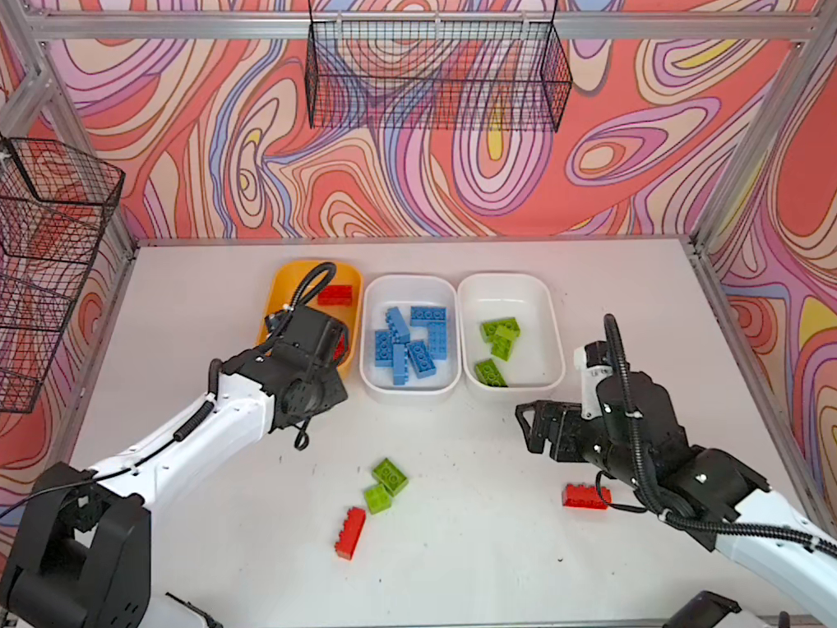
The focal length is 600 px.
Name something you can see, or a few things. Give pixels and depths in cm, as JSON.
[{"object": "blue lego mid right", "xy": [418, 316], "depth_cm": 108.8}, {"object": "extra blue lego in bin", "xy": [439, 333], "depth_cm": 107.8}, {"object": "blue lego left cluster", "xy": [383, 342], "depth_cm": 105.0}, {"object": "blue lego upper pair", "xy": [398, 325], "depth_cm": 107.8}, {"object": "red lego", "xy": [350, 530], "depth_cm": 83.8}]
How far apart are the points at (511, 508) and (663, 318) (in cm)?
49.5
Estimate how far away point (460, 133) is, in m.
1.116
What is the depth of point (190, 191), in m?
1.196
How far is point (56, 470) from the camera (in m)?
0.455
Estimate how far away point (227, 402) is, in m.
0.568
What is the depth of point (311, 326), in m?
0.693
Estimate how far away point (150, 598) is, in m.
0.480
